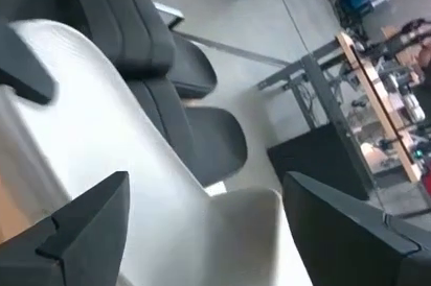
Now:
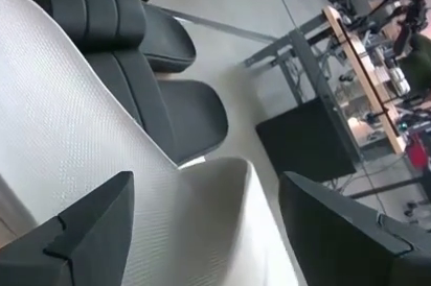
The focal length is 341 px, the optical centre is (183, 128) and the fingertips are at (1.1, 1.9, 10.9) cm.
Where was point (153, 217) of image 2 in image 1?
[187, 245]
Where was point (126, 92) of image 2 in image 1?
[156, 118]
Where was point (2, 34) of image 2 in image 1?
[66, 71]
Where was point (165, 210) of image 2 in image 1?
[198, 238]
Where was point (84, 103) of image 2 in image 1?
[129, 130]
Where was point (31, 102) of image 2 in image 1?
[89, 130]
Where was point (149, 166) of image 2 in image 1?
[183, 192]
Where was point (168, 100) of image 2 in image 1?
[193, 126]
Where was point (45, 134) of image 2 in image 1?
[98, 157]
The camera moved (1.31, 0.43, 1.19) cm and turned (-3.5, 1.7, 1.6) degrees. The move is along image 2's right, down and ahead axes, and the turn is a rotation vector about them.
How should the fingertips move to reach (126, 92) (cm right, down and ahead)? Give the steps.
Same point in image 1: (156, 118)
Lens distortion: small
Corrected for the turn = (156, 118) rotated by (3.5, -1.7, -1.6) degrees = (145, 98)
Shift in x = 145 - 126 = 19 px
Pixels from centre = 145 - 183 = -38 px
Depth = (focal length * move right - pixels from centre * move ahead) / shift = (341 * 1.31 - (-38) * 1.19) / 19 = (446.71 - (-45.22)) / 19 = 491.93 / 19 = 25.9 cm
Right of the camera = (x - centre x) * depth / focal length = (126 - 183) * 25.9 / 341 = -4.3 cm
Down from the camera = (y - centre y) * depth / focal length = (92 - 128) * 25.9 / 341 = -2.7 cm
Offset = (right, down, depth) - fingertips = (-4.3, -2.7, 25.9) - (1.1, 1.9, 10.9) = (-5.4, -4.6, 15.0) cm
Would the fingertips close on that exact spot? no
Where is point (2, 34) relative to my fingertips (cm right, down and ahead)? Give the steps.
Same point in image 1: (66, 71)
Lens distortion: small
Corrected for the turn = (66, 71) rotated by (3.5, -1.7, -1.6) degrees = (51, 52)
Shift in x = 51 - 2 = 49 px
Pixels from centre = 51 - 183 = -132 px
Depth = (focal length * move right - pixels from centre * move ahead) / shift = (341 * 1.31 - (-132) * 1.19) / 49 = (446.71 - (-157.08)) / 49 = 603.79 / 49 = 12.3 cm
Right of the camera = (x - centre x) * depth / focal length = (2 - 183) * 12.3 / 341 = -6.5 cm
Down from the camera = (y - centre y) * depth / focal length = (34 - 128) * 12.3 / 341 = -3.4 cm
Offset = (right, down, depth) - fingertips = (-6.5, -3.4, 12.3) - (1.1, 1.9, 10.9) = (-7.6, -5.3, 1.4) cm
Would the fingertips close on that exact spot? no
